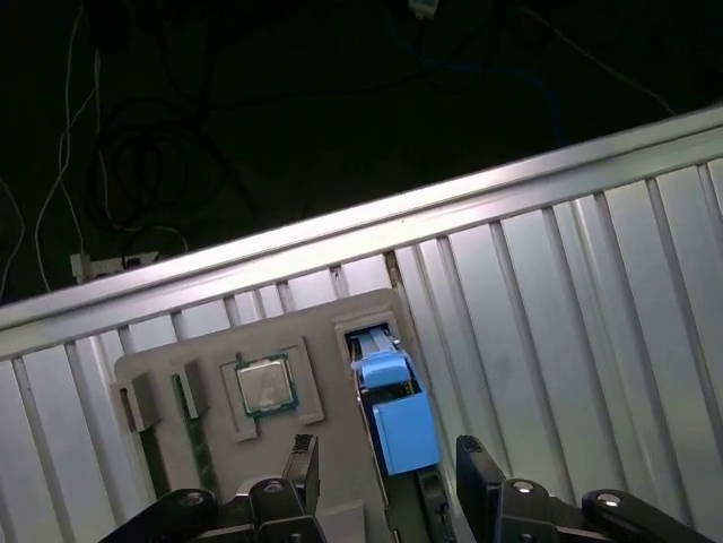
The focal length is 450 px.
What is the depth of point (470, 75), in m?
1.148
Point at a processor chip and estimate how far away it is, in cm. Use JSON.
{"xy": [264, 379], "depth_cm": 30.0}
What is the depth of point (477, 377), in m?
0.323
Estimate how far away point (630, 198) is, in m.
0.324
